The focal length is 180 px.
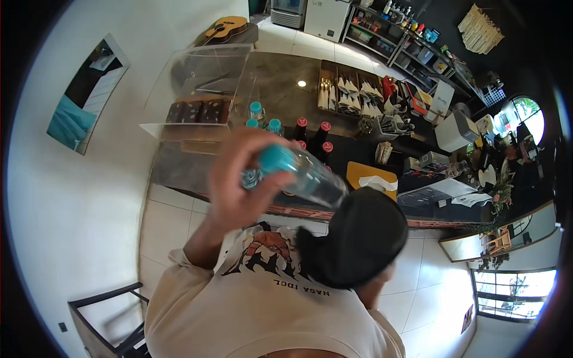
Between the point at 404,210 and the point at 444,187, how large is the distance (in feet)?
0.854

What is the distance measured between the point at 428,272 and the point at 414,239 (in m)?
0.486

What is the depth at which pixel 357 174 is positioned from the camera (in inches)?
22.60

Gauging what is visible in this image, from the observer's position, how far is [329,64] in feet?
2.714

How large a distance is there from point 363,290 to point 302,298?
7.44 inches

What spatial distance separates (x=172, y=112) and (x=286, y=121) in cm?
43.5

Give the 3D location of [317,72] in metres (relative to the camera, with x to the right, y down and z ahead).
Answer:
(0.146, -0.550, 0.796)

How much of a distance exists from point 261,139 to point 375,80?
0.925 m

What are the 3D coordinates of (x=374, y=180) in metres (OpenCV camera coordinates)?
(0.268, -0.005, 0.529)

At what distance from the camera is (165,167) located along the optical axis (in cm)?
60.5

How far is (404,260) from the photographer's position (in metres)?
1.509

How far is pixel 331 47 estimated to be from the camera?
206.2cm

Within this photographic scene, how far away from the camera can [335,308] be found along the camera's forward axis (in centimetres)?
19.9

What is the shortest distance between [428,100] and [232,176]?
1057mm

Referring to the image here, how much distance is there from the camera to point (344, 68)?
81.0 cm

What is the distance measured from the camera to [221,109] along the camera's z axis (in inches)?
20.17

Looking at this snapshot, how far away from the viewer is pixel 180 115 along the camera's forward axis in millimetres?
493

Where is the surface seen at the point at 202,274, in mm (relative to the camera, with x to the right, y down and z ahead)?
(-159, 171, 279)
